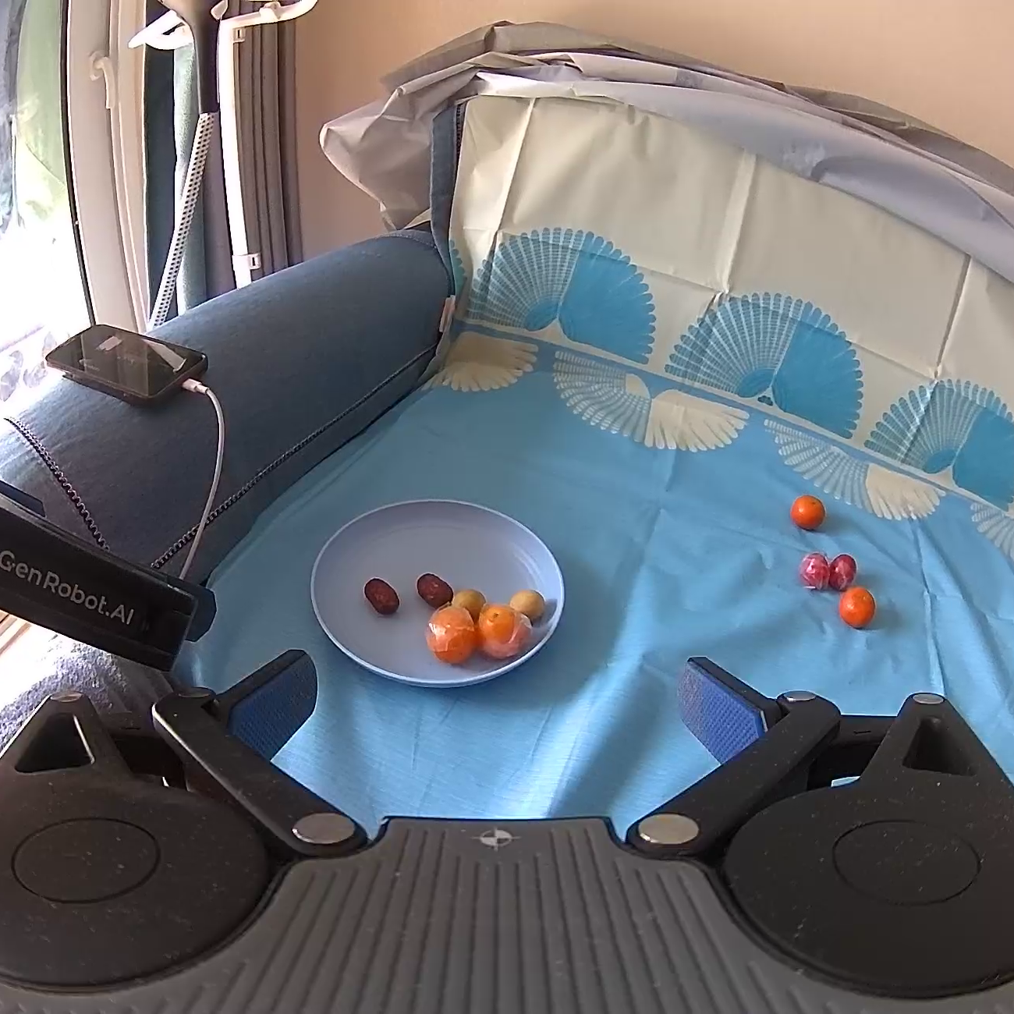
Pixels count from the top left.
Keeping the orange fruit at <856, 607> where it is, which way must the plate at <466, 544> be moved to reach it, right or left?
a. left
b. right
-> b. right
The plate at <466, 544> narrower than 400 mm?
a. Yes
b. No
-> a. Yes
